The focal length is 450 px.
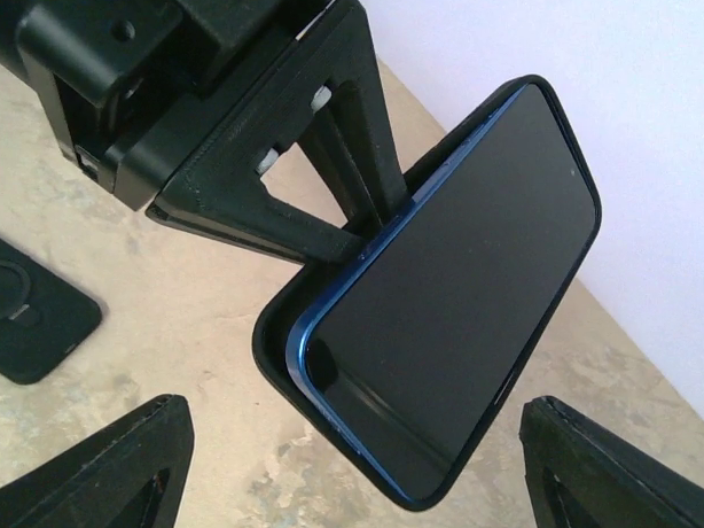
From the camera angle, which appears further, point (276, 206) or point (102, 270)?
point (102, 270)

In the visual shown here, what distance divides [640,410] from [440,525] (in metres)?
0.26

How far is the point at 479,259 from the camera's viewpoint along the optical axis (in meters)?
0.14

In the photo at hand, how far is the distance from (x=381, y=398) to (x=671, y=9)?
1.463 feet

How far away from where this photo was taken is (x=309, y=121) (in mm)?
105

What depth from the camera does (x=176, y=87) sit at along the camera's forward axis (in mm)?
87

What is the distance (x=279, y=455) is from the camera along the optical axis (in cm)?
33.7

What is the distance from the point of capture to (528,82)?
163 millimetres

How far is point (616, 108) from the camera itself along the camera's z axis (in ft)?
1.44

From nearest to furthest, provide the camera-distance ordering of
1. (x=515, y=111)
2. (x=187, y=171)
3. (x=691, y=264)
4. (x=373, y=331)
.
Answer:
1. (x=187, y=171)
2. (x=373, y=331)
3. (x=515, y=111)
4. (x=691, y=264)

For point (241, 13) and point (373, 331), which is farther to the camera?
point (373, 331)

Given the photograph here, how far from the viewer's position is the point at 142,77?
0.07 meters

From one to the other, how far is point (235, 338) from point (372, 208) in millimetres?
273

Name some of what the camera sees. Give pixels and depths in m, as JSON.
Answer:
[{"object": "blue phone", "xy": [444, 290], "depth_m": 0.134}, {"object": "black case", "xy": [268, 336], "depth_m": 0.121}]

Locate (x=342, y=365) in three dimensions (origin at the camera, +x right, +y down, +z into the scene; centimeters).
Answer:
(-0.2, 2.5, 11.3)

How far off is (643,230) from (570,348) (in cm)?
14.3

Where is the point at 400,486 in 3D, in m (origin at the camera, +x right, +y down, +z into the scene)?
(0.013, 0.061, 0.123)

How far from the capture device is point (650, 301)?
1.572 ft
